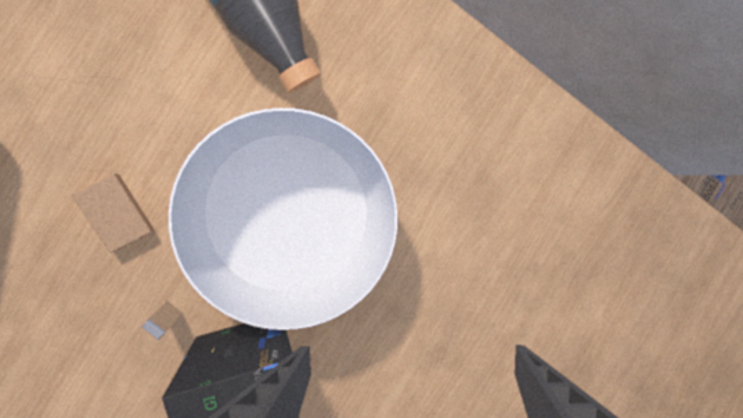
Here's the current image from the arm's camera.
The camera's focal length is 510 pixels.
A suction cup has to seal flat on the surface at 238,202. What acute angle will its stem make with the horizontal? 90°
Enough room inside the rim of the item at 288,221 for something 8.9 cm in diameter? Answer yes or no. yes
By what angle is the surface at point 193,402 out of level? 0°
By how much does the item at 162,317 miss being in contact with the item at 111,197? 5.4 cm
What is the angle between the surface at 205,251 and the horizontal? 70°
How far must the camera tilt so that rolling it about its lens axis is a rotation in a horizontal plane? 10°
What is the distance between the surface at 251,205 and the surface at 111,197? 10.2 cm
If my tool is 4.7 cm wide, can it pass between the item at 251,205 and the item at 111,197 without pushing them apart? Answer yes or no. no
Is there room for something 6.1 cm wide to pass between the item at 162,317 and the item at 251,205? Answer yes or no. no
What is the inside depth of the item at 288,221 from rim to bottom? 6.5 cm
